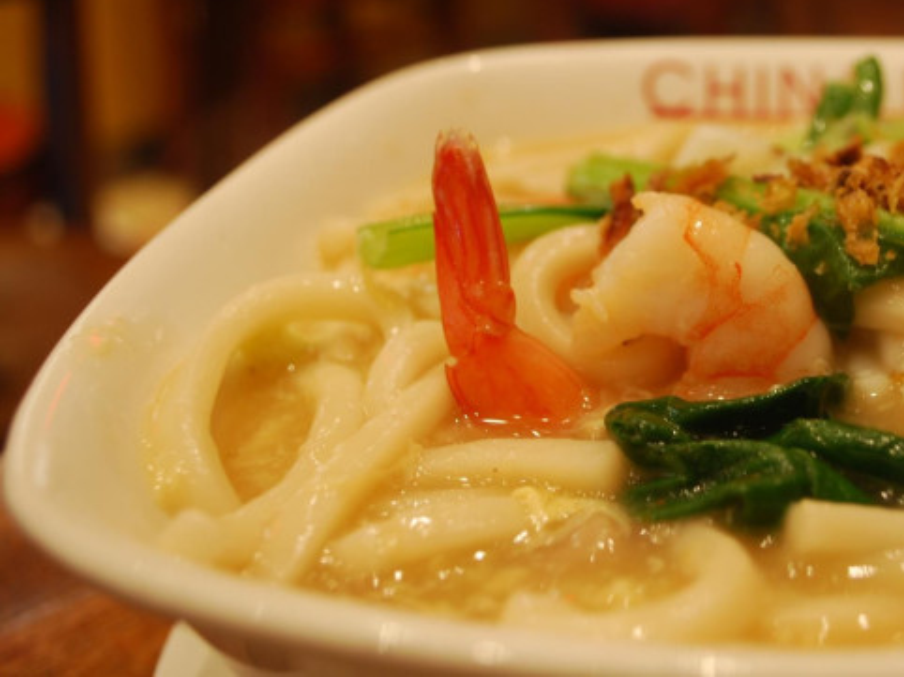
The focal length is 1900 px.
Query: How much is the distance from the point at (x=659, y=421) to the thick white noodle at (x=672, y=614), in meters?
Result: The real-world distance between the point at (x=659, y=421) and the thick white noodle at (x=672, y=614) is approximately 0.041 m.
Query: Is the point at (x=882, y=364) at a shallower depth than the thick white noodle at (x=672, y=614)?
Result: no
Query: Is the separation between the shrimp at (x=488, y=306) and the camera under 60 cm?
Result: yes
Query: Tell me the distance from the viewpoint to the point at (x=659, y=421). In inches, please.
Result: From the lens, the point at (x=659, y=421) is about 11.2 in away.
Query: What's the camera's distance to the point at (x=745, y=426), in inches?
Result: The point at (x=745, y=426) sits 11.3 in from the camera.
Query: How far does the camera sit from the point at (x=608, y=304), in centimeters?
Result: From the lens, the point at (x=608, y=304) is about 29.5 cm away.
